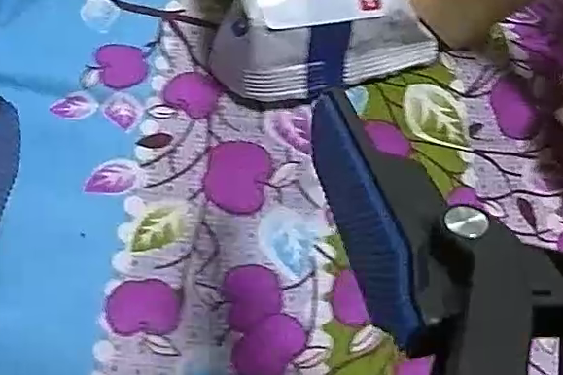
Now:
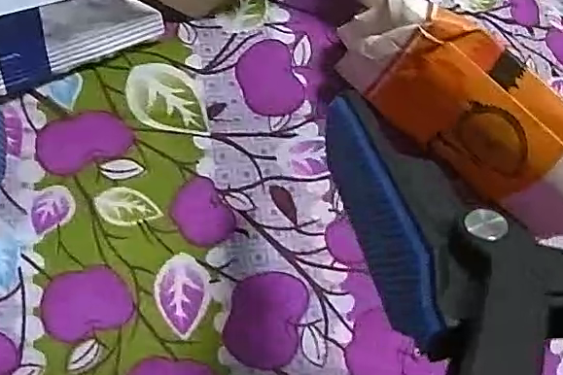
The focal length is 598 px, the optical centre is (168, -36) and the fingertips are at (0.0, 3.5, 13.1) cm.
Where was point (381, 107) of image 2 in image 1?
out of view
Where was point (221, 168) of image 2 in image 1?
[480, 179]
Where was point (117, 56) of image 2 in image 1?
[396, 74]
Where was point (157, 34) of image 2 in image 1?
[430, 58]
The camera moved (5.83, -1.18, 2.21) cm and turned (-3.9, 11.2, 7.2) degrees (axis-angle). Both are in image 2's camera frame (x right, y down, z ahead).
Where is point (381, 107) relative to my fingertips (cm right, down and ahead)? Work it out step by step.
Match in image 1: out of view, so can't triangulate
Depth by eye ≈ 17.0 cm
Right of the camera ≈ 6.5 cm
Down from the camera ≈ 4.3 cm
Offset = (right, down, depth) - fingertips = (6.5, 4.3, 17.0) - (0.0, 3.5, 13.1) = (6.5, 0.8, 3.9) cm
Would the fingertips close on that exact spot? no
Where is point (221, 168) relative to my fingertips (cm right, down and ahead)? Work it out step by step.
Match in image 1: (480, 179)
Lens distortion: too large to triangulate
Depth by eye ≈ 16.3 cm
Right of the camera ≈ 1.5 cm
Down from the camera ≈ 5.8 cm
Offset = (right, down, depth) - fingertips = (1.5, 5.8, 16.3) - (0.0, 3.5, 13.1) = (1.5, 2.3, 3.2) cm
Would the fingertips close on that exact spot? no
